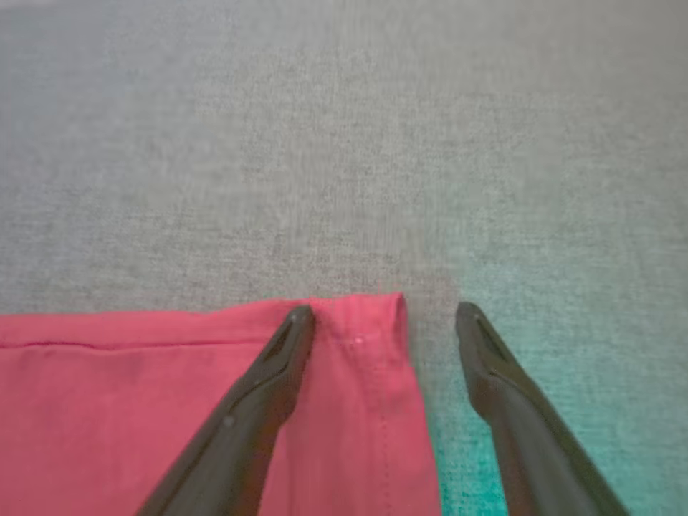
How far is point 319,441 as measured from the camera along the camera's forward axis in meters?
0.090

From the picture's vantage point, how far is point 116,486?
90 millimetres

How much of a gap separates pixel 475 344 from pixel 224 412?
59 millimetres

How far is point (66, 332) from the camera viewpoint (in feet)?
0.361

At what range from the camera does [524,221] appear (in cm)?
11.3

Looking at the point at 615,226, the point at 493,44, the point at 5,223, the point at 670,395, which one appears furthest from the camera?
the point at 493,44

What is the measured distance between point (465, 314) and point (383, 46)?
12.5 cm

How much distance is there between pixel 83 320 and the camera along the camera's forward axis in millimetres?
111

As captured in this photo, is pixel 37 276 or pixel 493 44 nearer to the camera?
pixel 37 276

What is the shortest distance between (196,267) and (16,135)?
4.18 inches

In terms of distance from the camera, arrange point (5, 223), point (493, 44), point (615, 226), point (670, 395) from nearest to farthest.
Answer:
point (670, 395) < point (615, 226) < point (5, 223) < point (493, 44)

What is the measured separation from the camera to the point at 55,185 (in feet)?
0.450

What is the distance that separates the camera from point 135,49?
0.564ft

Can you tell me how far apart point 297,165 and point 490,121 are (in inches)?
2.92

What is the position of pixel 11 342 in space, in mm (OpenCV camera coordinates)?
(-100, 25, 110)

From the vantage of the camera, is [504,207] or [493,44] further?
[493,44]

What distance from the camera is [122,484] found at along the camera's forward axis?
0.090m

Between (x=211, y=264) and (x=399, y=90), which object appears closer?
(x=211, y=264)

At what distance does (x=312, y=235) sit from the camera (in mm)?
118

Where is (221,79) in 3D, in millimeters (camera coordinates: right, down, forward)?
(-50, -73, 154)

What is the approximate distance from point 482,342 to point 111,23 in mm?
227

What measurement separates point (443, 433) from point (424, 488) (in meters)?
0.014

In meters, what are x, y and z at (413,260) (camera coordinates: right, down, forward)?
(0.022, 0.001, 0.111)
